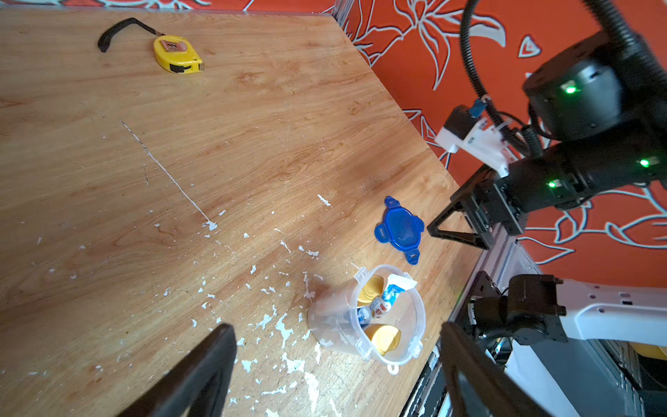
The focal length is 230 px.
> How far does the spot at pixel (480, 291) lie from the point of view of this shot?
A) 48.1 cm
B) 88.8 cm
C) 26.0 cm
A)
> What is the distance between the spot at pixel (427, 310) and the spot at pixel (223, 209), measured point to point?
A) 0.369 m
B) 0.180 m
A)
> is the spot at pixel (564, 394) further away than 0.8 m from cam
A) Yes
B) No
B)
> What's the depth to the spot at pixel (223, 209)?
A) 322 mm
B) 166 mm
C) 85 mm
A)
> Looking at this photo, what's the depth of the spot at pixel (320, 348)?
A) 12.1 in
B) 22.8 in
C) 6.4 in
A)
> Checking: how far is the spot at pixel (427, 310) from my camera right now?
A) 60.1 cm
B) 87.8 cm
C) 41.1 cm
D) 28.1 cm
C)
